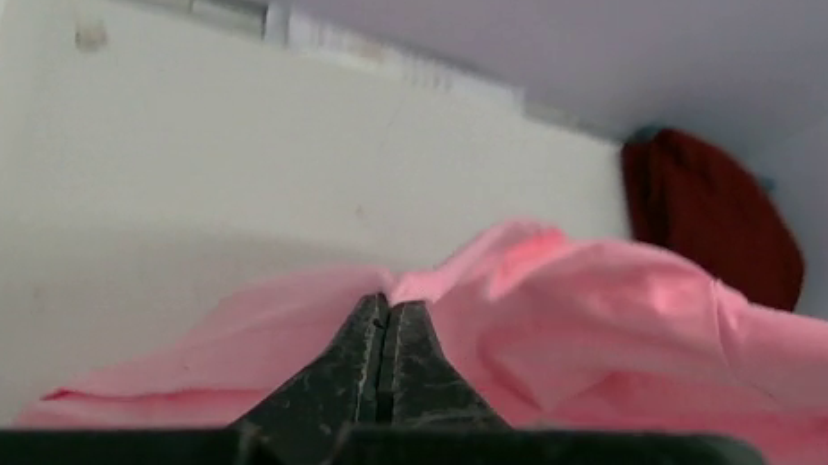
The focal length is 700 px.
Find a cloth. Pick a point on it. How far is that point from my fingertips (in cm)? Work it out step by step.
Where the fingertips would meet: pixel (394, 314), depth ≈ 14.9 cm
Cloth: pixel (696, 206), depth ≈ 80.8 cm
Ahead = object depth − fingertip depth = 80.8 − 14.9 = 65.9 cm
Right of the fingertips ≈ 32.5 cm
Down from the fingertips ≈ -5.0 cm
Total distance = √(ahead² + right² + down²) = √(65.9² + 32.5² + (-5.0)²) = 73.6 cm
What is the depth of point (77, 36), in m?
0.573
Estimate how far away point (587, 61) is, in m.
0.826
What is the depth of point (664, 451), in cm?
3.4
